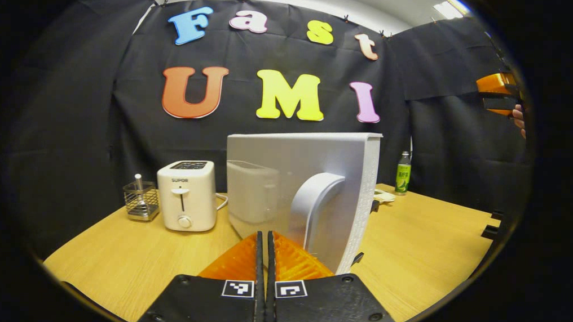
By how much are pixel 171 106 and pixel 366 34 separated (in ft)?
4.72

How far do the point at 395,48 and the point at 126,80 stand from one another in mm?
1862

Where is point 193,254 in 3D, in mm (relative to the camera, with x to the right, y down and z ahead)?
(-165, 197, 255)

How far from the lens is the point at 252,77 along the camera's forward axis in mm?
765

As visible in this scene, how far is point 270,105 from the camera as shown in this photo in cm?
80.2

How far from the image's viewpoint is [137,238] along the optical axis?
24.9cm

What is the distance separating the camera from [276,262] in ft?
0.31

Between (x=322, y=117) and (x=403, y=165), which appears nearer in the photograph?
(x=403, y=165)

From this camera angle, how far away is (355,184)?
0.12 m

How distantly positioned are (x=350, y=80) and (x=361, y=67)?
7.22 inches

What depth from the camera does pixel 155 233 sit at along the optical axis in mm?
292

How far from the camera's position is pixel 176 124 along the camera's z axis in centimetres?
64.9

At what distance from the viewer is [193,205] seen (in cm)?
32.9

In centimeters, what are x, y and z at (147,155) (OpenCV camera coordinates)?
(-59.7, -2.4, 61.0)

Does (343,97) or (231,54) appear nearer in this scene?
(231,54)

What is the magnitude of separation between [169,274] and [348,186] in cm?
29.5

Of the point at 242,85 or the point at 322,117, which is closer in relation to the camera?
the point at 242,85

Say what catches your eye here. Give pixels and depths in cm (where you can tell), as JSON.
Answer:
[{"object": "wire basket", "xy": [140, 201]}, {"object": "white toaster", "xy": [186, 195], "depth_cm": 32.0}, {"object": "curved handle", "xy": [313, 204], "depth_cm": 11.9}]
